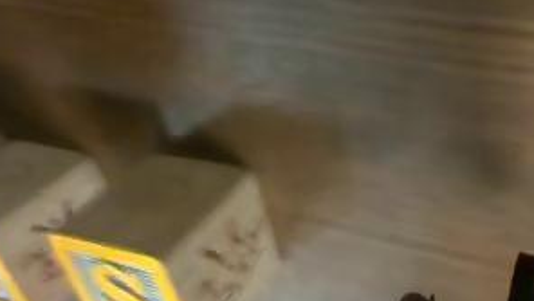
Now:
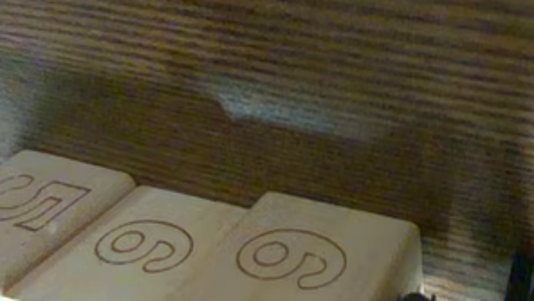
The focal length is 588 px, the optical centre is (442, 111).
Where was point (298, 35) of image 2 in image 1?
[102, 30]
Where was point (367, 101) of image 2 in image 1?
[150, 73]
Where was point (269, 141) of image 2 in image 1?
[102, 104]
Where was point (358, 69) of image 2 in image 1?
[140, 51]
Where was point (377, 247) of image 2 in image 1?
[166, 172]
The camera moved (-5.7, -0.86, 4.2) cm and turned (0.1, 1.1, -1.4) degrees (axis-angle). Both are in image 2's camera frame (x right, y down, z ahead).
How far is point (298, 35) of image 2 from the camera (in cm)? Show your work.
Same point in image 1: (102, 30)
Lens distortion: small
Without the rotation = (102, 30) rotated by (-0.1, -1.1, 1.4) degrees = (89, 22)
Shift in x = 89 - 298 = -209 px
Pixels from centre = 89 - 442 = -353 px
Depth = (focal length * move right - pixels from centre * move ahead) / shift = (588 * (-5.7) - (-353) * 4.2) / (-209) = (-3351.6 - (-1482.6)) / (-209) = -1869 / (-209) = 8.9 cm
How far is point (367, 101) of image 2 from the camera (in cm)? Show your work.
Same point in image 1: (150, 73)
Lens distortion: small
Without the rotation = (150, 73) rotated by (-0.1, -1.1, 1.4) degrees = (137, 66)
Shift in x = 137 - 367 = -230 px
Pixels from centre = 137 - 442 = -305 px
Depth = (focal length * move right - pixels from centre * move ahead) / shift = (588 * (-5.7) - (-305) * 4.2) / (-230) = (-3351.6 - (-1281)) / (-230) = -2070.6 / (-230) = 9.0 cm
